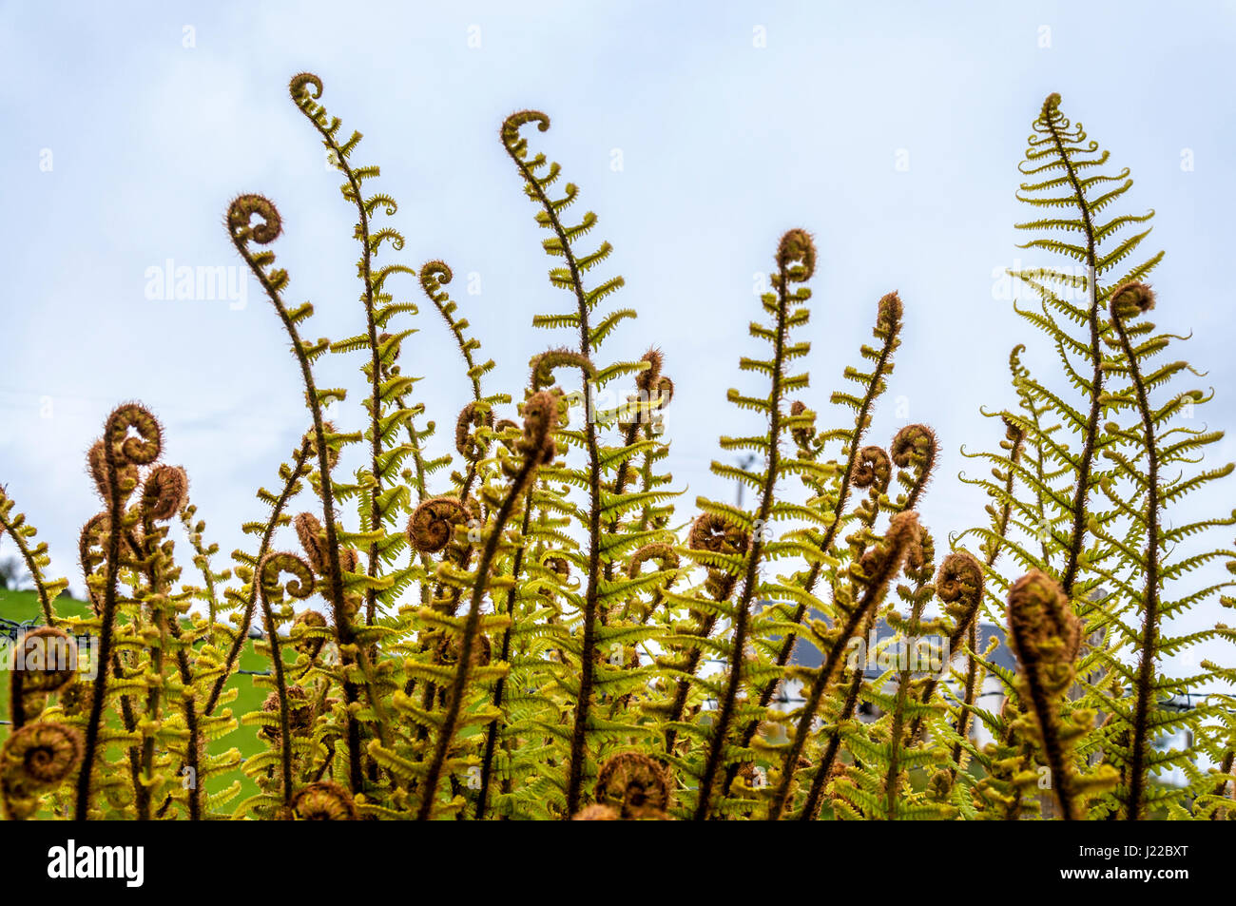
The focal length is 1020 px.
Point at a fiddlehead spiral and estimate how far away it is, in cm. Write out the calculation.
Position in the image: (634, 786)
Endpoints: (601, 770), (668, 802)
Apparent size = sqrt((668 - 601)^2 + (802 - 770)^2) = 74 px
Actual size ≈ 4.6 cm
Distance from the camera = focal length * actual size / apparent size = 1020 * 4.6 / 74 = 63.4 cm
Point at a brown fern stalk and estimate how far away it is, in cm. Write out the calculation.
Position in the image: (591, 452)
Endpoints: (542, 115), (576, 807)
Apparent size = sqrt((576 - 542)^2 + (807 - 115)^2) = 693 px
Actual size ≈ 49.1 cm
Distance from the camera = focal length * actual size / apparent size = 1020 * 49.1 / 693 = 72.3 cm
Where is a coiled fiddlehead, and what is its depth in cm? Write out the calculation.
Position in the image: (321, 449)
Endpoints: (301, 83), (361, 785)
Apparent size = sqrt((361 - 301)^2 + (785 - 83)^2) = 705 px
Actual size ≈ 53.3 cm
Distance from the camera = focal length * actual size / apparent size = 1020 * 53.3 / 705 = 77.1 cm
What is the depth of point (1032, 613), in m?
0.551
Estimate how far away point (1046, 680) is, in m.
0.559
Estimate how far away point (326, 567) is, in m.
0.785
